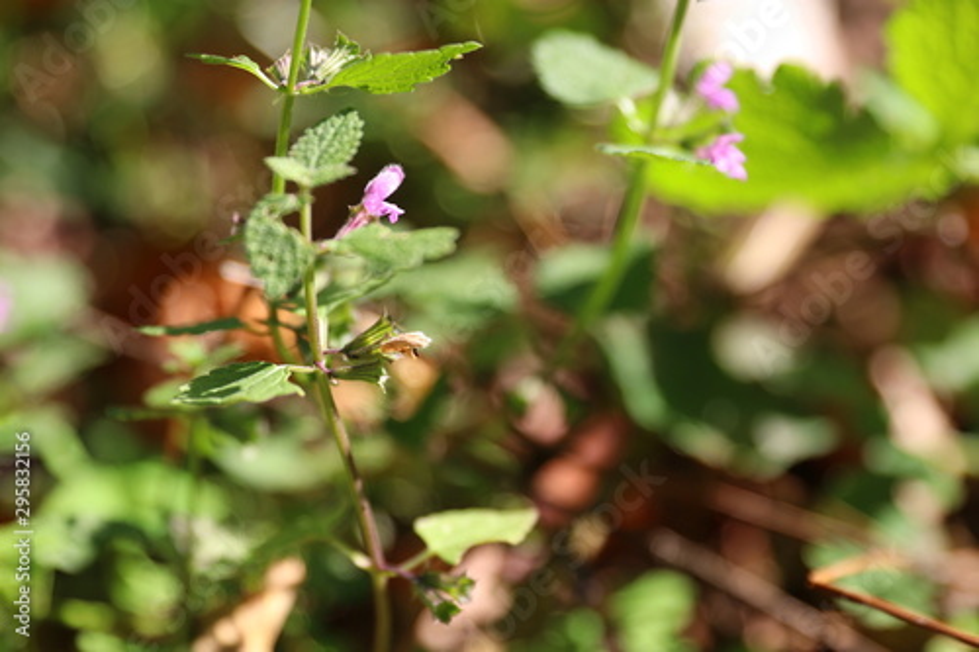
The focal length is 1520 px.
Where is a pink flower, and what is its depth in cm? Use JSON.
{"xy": [376, 200], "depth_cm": 29.8}
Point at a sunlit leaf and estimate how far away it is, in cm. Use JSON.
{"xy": [400, 69], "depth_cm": 29.5}
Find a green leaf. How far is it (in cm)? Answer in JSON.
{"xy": [805, 153], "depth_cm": 40.7}
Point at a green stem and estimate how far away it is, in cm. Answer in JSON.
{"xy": [347, 451], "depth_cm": 31.4}
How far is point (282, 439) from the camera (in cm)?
41.5
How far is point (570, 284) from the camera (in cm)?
42.9
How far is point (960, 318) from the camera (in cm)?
48.9
